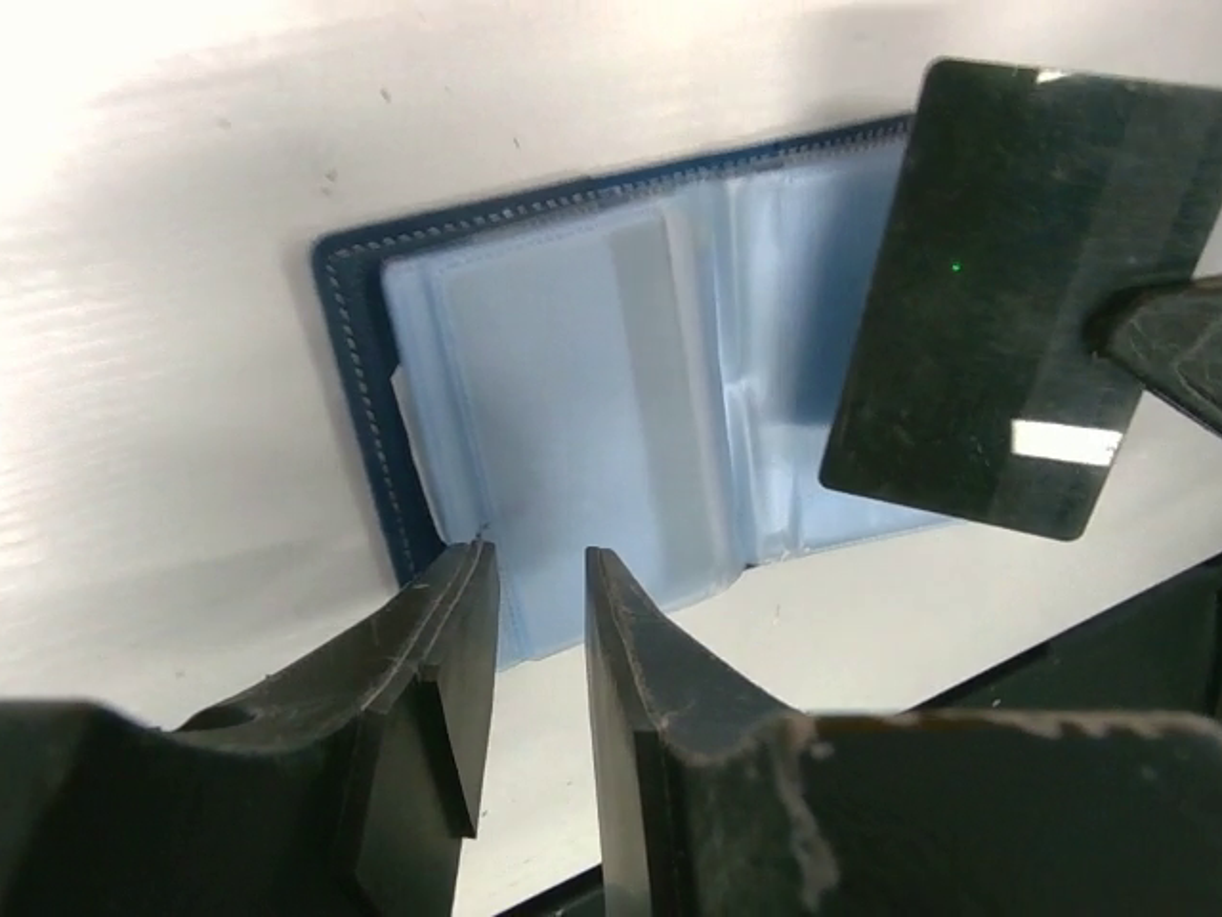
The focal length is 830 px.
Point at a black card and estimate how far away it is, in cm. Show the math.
Location: (1072, 167)
Opposite edges: (980, 521), (1097, 78)
Apparent size = sqrt((1097 - 980)**2 + (521 - 78)**2) = 458 px
True size ~ 8.2 cm
Depth = focal length * true size / apparent size = 830 * 8.2 / 458 = 14.9 cm
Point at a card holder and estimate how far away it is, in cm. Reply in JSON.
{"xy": [621, 339], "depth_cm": 17.5}
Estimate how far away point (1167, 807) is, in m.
0.031
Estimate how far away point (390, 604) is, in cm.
10.9
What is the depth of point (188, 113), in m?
0.137
